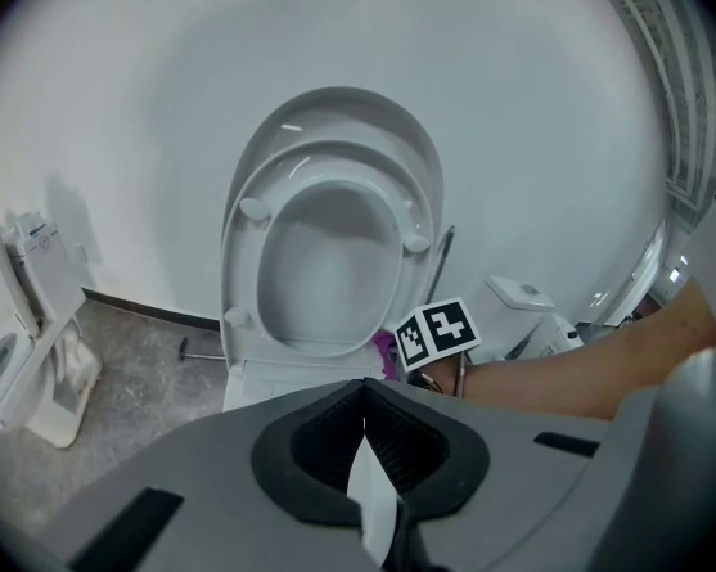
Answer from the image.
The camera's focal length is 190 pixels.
camera distance: the raised seat at (248,275) less than the cloth at (384,347)?
yes

camera distance: the spot at pixel (193,320) less than the spot at pixel (274,286)?
no

camera distance: the spot at pixel (424,170) less than the spot at pixel (485,178)?
yes

camera distance: the spot at pixel (420,163) less than the spot at pixel (494,202)?
yes

depth of the spot at pixel (366,193)
Use cm.
around 27.4 cm

Compute the norm of the vector from the raised seat at (248,275) to the spot at pixel (193,320). Use cm.
around 91.0 cm

Q: distance between the cloth at (384,347) and the spot at pixel (424,170)? Use cm.
around 34.0 cm

Now find how far the spot at pixel (366,193) is from the spot at pixel (494,202). Use cm.
around 66.5 cm

